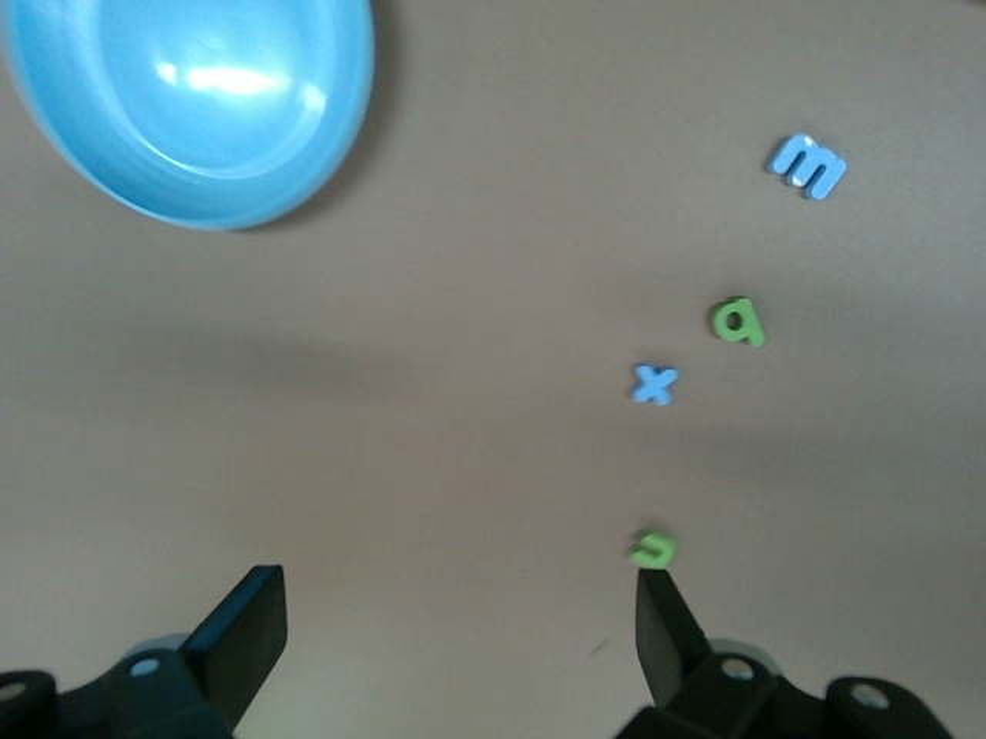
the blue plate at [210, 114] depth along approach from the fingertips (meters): 0.200
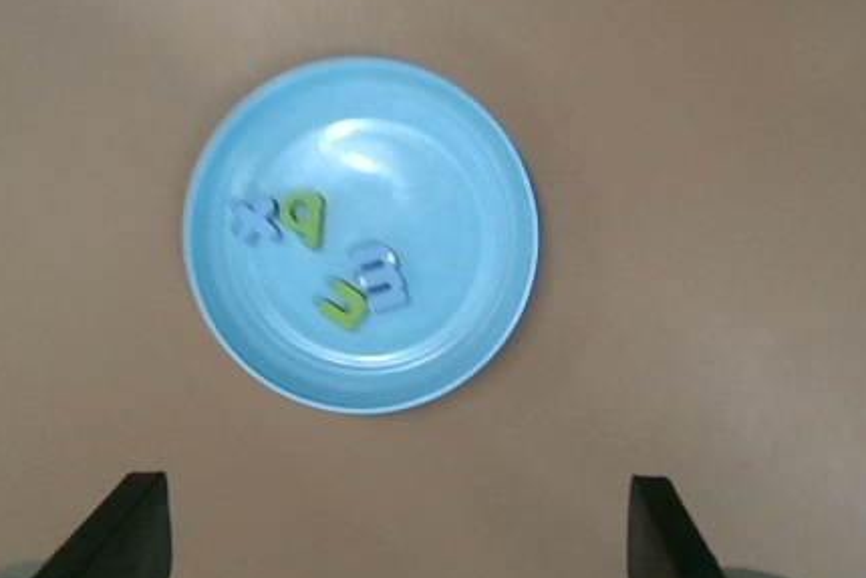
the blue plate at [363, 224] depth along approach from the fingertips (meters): 0.301
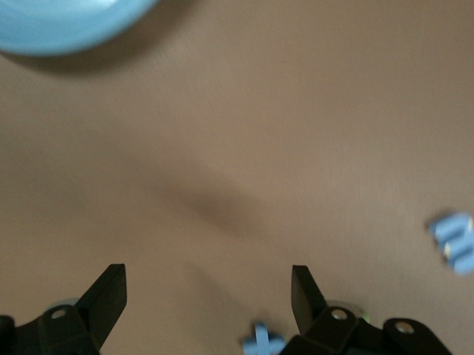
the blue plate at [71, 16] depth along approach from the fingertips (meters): 0.045
